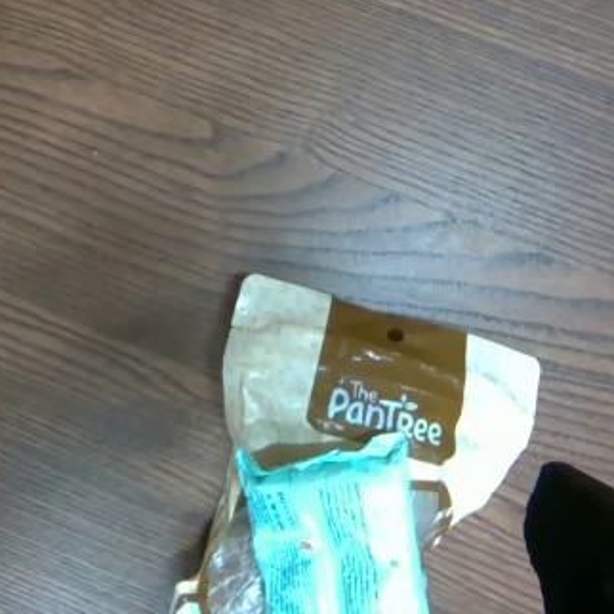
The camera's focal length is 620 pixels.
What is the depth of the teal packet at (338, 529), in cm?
28.7
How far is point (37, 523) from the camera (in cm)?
32.9
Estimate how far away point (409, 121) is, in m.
0.32
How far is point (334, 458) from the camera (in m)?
0.27
